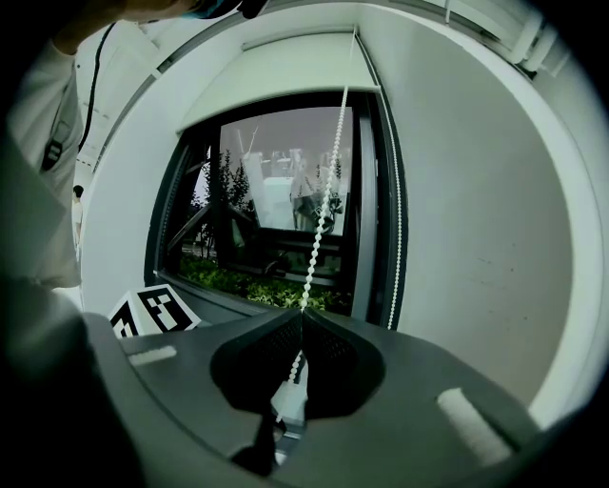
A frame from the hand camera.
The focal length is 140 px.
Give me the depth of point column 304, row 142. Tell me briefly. Along the camera's viewing axis, point column 304, row 142 is 51.0 centimeters out.
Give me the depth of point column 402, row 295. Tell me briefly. Along the camera's viewing axis, point column 402, row 295 is 20.9 centimeters out.
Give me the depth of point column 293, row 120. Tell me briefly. Along the camera's viewing axis, point column 293, row 120 is 48.0 centimeters out.
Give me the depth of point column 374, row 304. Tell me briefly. Along the camera's viewing axis, point column 374, row 304 is 25.6 centimeters out.
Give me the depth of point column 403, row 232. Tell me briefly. Along the camera's viewing axis, point column 403, row 232 is 22.1 centimeters out.
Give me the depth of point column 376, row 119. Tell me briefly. Along the camera's viewing axis, point column 376, row 119 is 28.0 centimeters out.
